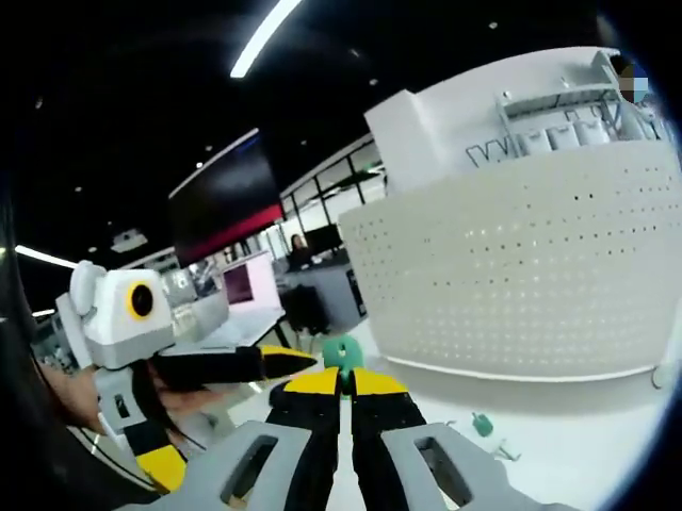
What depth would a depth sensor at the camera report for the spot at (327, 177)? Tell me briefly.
It's roughly 4498 millimeters from the lens.
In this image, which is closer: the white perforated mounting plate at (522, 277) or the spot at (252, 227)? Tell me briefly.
That would be the white perforated mounting plate at (522, 277).
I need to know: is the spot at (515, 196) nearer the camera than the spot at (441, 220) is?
Yes
